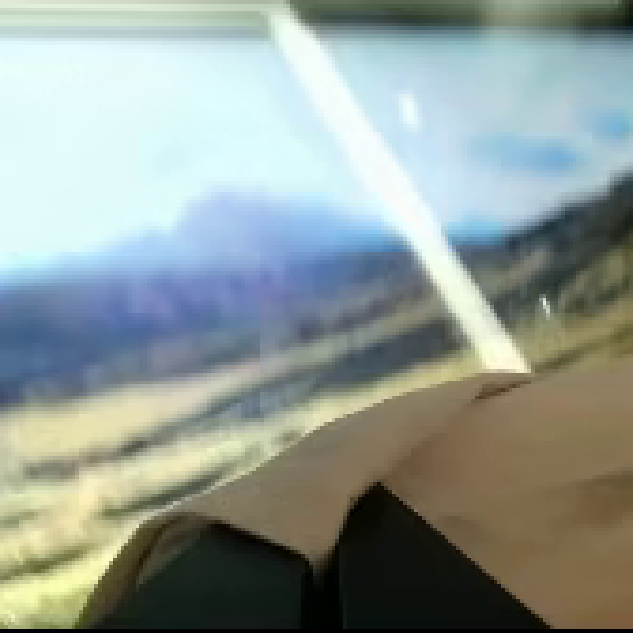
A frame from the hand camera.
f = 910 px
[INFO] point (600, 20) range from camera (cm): 108.3
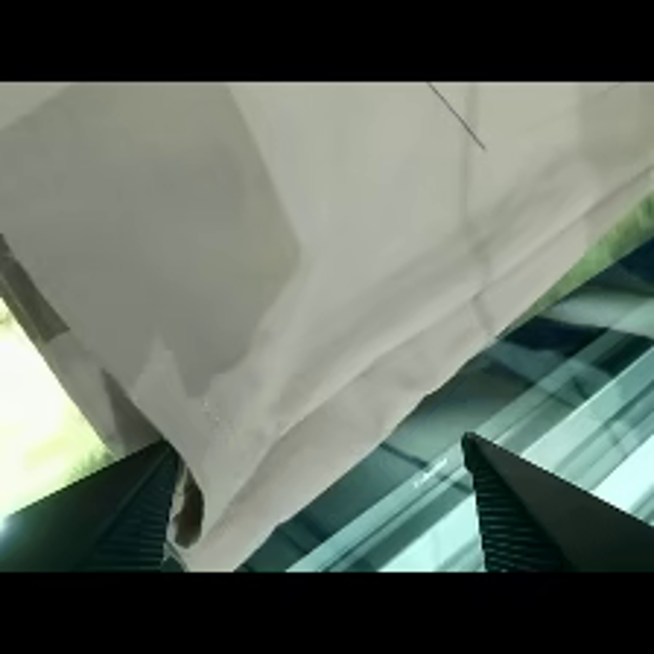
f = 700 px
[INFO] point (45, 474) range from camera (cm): 19.6
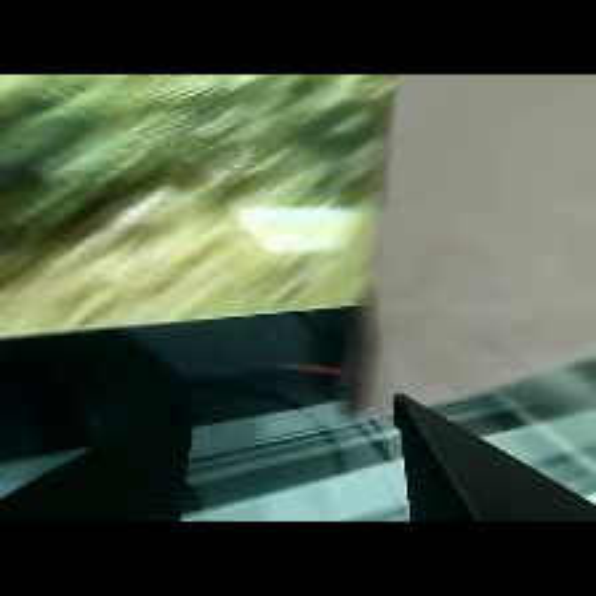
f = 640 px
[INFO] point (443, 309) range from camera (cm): 22.6
